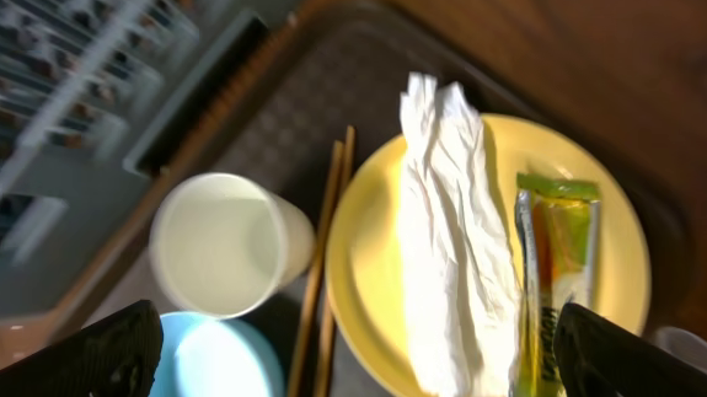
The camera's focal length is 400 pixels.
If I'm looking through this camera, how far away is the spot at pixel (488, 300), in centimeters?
approx. 25.2 centimeters
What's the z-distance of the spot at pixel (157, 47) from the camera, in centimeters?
approx. 24.9 centimeters
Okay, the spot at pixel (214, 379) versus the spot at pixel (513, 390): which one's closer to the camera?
the spot at pixel (513, 390)
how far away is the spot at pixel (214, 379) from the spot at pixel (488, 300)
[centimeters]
approx. 20.2 centimeters
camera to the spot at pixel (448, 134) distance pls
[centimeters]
approx. 24.5 centimeters
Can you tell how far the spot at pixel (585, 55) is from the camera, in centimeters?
approx. 26.1 centimeters
